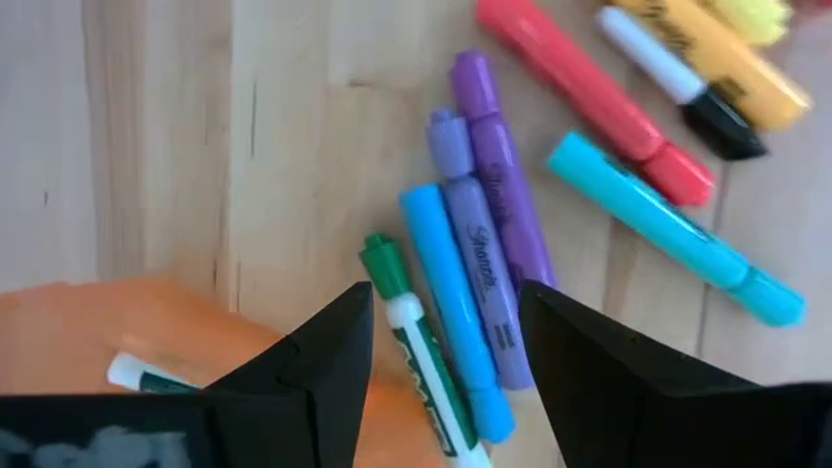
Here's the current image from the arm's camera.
In the eye-in-hand camera, how far vertically is the green-capped white marker at (415, 330) from the gripper's approach line?
[A] down: 5.0 cm [B] up: 5.0 cm
A
In the eye-in-hand camera, how far vertically is the blue marker at (447, 312) from the gripper's approach line?
[A] up: 4.1 cm [B] down: 4.1 cm
B
In the left-right direction, how far is the green-capped white marker at (415, 330) from the fingers (centimetres)?
left: 1.0 cm
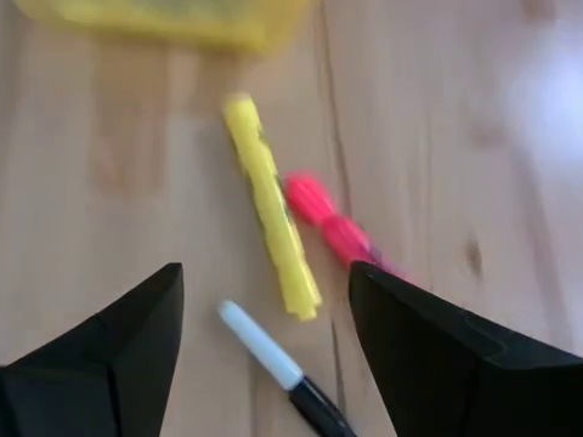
In the eye-in-hand camera, how far vertically is the black cap at (320, 408) from the gripper's approach line?
[A] up: 9.3 cm [B] down: 9.3 cm
B
In the left-right direction, how far is the black cap at (320, 408) from the fingers?
[A] right: 2.8 cm [B] left: 2.8 cm
A
